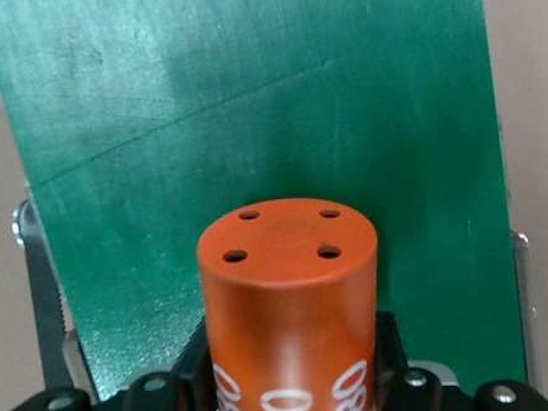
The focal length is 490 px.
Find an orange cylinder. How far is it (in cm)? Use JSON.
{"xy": [290, 319], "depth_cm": 11.1}
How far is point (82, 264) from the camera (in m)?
0.16
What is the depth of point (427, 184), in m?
0.16
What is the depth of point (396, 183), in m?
0.16
